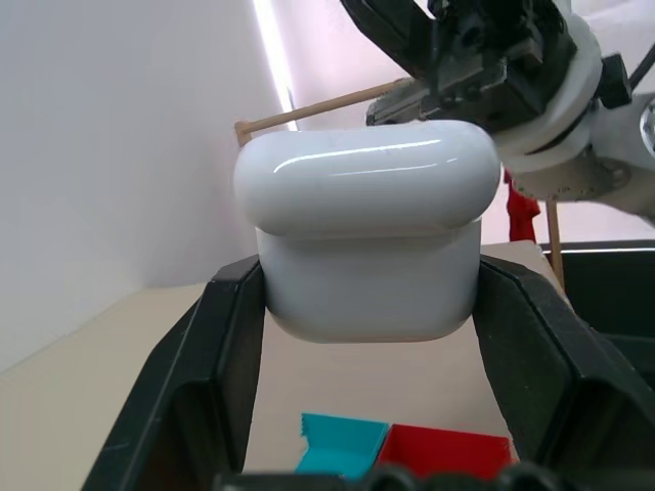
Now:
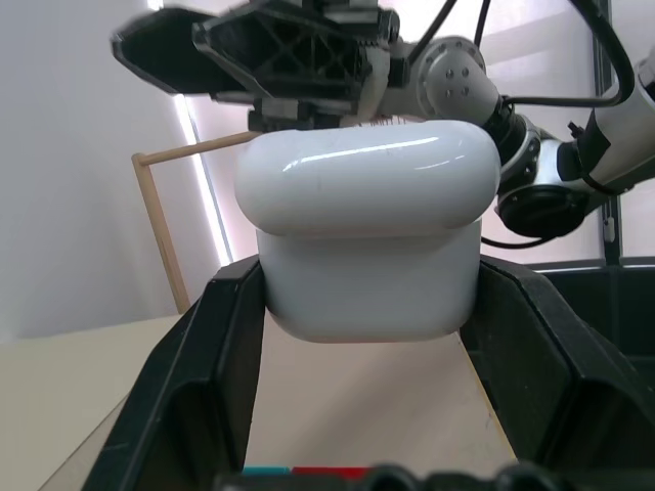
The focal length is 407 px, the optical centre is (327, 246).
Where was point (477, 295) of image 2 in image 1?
on the gripper
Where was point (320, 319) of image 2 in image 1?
moved
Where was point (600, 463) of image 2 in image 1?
on the gripper
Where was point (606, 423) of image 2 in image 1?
on the gripper
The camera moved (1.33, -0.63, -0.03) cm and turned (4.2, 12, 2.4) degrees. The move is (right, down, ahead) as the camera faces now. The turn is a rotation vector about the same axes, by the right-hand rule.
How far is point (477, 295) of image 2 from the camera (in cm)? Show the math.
Same point in image 1: it moves with the camera, so can't triangulate
Depth ≈ 8.9 cm
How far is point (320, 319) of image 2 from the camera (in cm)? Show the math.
Same point in image 1: it moved, so can't triangulate
Depth ≈ 9.2 cm
